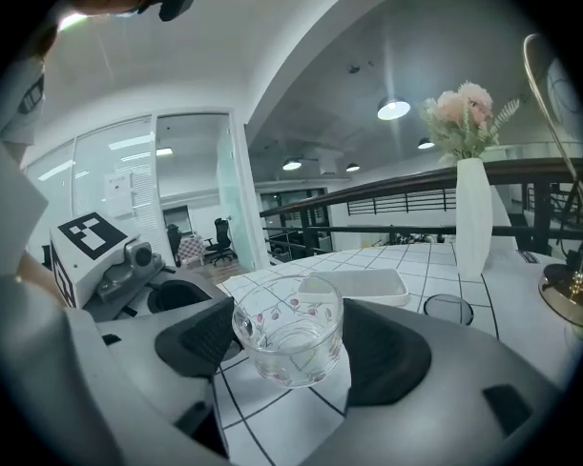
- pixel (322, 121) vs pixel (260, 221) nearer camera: Pixel (260, 221)
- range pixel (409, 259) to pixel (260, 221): 1.5 m
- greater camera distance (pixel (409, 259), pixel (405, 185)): Pixel (405, 185)
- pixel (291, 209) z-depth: 1.3 m
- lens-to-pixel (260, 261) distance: 1.7 m
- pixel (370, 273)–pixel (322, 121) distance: 4.0 m
